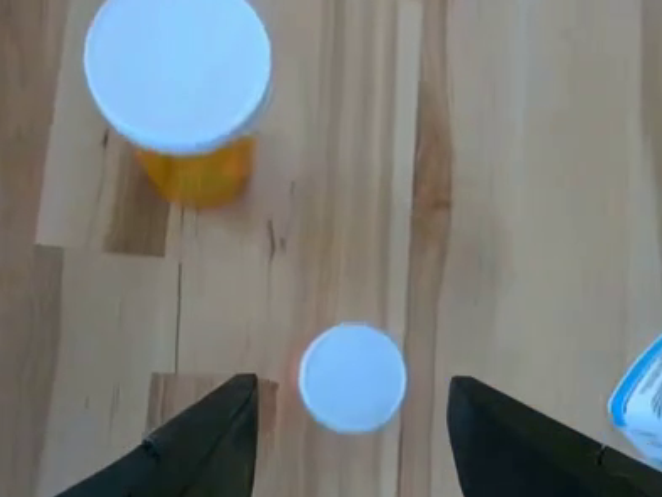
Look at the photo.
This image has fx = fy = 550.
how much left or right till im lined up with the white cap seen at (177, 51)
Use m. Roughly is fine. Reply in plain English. Measured sideways from the fingers, the position of the white cap seen at (177, 51) is 0.04 m to the left.
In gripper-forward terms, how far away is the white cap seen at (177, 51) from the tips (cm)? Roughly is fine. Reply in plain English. Depth-wise, along the approach, the white cap seen at (177, 51) lies in front of the fingers by 5 cm.
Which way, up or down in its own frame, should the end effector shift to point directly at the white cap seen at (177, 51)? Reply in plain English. In the gripper's frame, pointing straight at the white cap seen at (177, 51) requires the gripper to move up.
